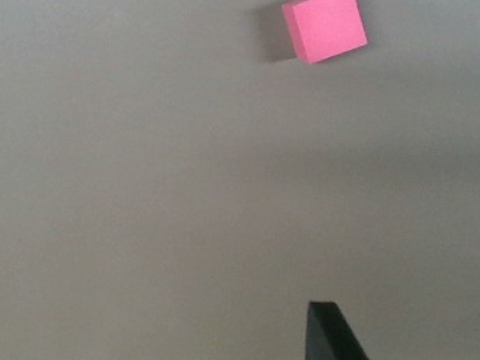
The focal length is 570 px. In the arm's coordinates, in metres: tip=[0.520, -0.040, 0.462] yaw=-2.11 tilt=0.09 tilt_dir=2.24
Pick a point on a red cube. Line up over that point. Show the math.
Red cube: at (323, 24)
Going straight down, the gripper lands at: (179, 102)
Gap right in the image ≈ 0.142 m
Gap up in the image ≈ 0.082 m
Image right, in the arm's axes = (cos(yaw), sin(yaw)) = (cos(-2.11), sin(-2.11)) = (-0.513, -0.858)
Image up, in the arm's axes = (-sin(yaw), cos(yaw)) = (0.858, -0.513)
Move = gap right × image right + gap up × image up = 0.142 × (-0.513, -0.858) + 0.082 × (0.858, -0.513) = (-0.002, -0.164) m
New position = tip + move = (0.520, -0.040) + (-0.002, -0.164) = (0.518, -0.204) m
Length of the move = √((-0.002)² + (-0.164)²) = 0.164 m
Lined up before moving (within 0.02 m)? 0.164 ≥ 0.02, so no
